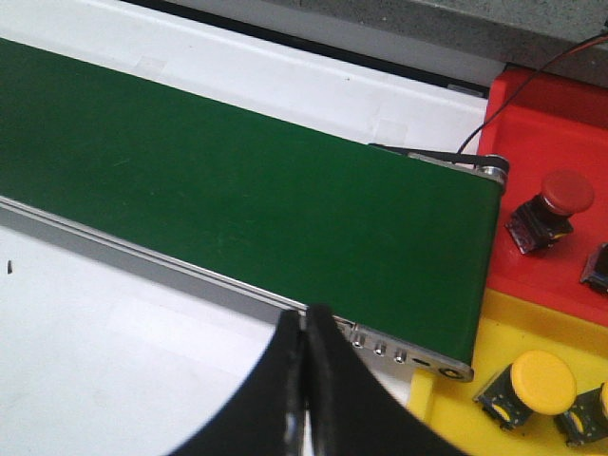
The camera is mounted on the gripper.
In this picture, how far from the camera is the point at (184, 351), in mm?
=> 367 mm
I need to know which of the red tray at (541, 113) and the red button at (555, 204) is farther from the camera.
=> the red tray
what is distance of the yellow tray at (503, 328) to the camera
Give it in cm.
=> 37.7 cm
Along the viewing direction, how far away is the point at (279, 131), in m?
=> 0.390 m
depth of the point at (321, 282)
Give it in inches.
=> 12.7 in
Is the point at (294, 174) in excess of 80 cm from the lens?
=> no
